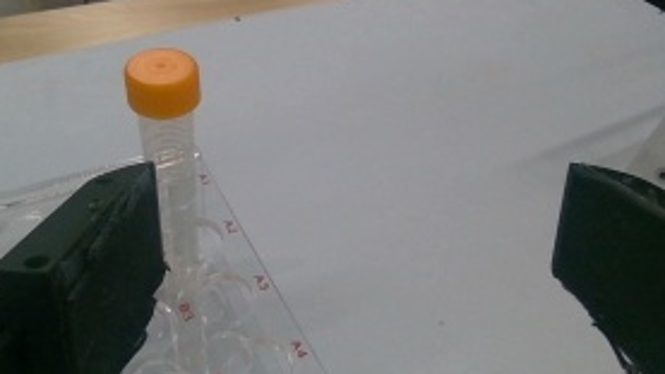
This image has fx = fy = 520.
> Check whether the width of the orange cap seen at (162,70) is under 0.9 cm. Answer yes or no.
no
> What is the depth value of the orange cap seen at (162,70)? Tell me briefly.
14.5 cm or so.
